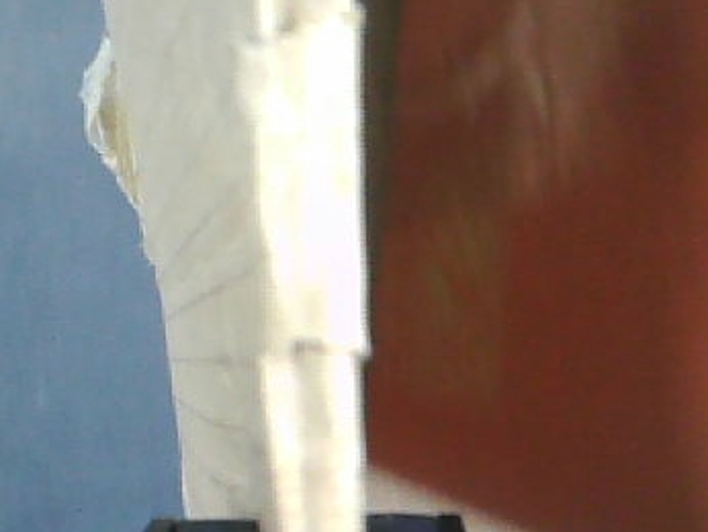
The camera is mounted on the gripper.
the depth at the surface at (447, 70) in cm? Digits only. 23.7
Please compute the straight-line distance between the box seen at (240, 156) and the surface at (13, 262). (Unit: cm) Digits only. 45.0
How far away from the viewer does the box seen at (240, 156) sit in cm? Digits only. 9.2
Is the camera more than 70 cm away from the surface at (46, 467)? Nope.
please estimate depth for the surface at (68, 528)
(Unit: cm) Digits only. 49.6
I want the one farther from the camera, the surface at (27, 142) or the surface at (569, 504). surface at (27, 142)
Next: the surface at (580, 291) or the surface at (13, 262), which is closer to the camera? surface at (580, 291)
